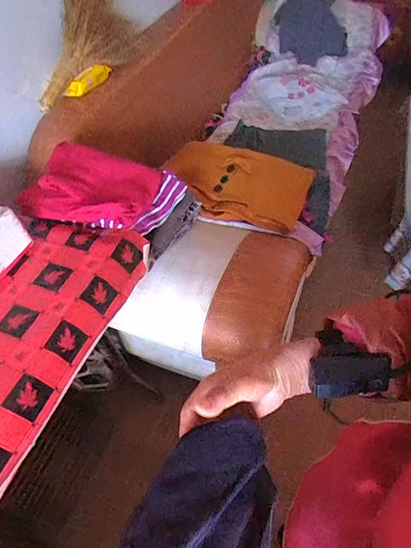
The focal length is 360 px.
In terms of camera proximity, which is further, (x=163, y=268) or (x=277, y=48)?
(x=277, y=48)

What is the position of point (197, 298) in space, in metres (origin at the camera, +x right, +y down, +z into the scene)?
(-0.017, 0.056, 0.811)

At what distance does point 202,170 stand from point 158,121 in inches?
19.67

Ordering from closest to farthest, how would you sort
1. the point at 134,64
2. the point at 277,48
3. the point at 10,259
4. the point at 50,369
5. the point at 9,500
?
1. the point at 50,369
2. the point at 10,259
3. the point at 9,500
4. the point at 134,64
5. the point at 277,48

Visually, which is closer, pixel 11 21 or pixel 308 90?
pixel 11 21

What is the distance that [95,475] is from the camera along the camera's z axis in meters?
1.18

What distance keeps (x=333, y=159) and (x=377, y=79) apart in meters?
0.88

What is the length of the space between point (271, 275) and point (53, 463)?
0.93 m

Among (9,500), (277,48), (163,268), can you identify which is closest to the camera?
(163,268)

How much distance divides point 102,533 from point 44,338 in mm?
878

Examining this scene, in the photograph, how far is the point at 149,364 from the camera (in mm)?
1210

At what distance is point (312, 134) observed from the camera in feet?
4.82

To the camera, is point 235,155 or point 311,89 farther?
point 311,89

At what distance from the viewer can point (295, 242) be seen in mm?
998

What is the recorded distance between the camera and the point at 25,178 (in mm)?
955

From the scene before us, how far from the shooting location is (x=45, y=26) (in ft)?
2.99

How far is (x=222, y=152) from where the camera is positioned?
1.12 meters

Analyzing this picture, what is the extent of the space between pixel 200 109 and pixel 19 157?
0.78m

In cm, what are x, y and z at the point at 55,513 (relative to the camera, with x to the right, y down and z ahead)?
(-45.9, 73.1, 110.2)

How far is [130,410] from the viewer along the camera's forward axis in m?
1.24

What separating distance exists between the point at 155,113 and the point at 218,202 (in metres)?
0.63

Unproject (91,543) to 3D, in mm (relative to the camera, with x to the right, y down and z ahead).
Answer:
(-349, 826, 1101)

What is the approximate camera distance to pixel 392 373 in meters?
0.32
